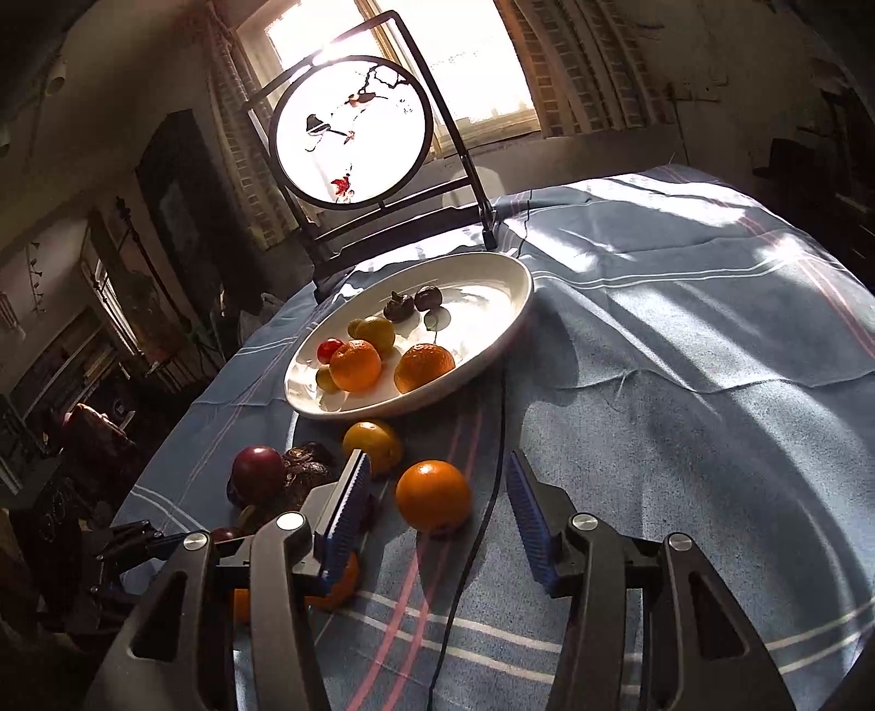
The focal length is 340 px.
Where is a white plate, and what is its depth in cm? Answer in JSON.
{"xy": [484, 287], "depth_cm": 34.2}
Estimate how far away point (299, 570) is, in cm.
6.3
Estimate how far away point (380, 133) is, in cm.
46.3
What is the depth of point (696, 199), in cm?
34.7
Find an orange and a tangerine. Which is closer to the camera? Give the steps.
Orange: at (432, 495), depth ≈ 15.0 cm
Tangerine: at (424, 363), depth ≈ 21.9 cm
Comparison: 15.0 < 21.9
Answer: orange
